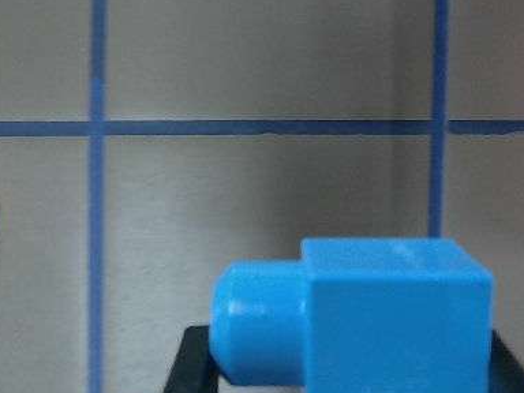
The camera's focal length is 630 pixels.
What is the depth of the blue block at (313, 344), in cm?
13.2
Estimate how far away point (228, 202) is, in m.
0.46
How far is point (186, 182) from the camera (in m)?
0.46
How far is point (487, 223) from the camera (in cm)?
47.1
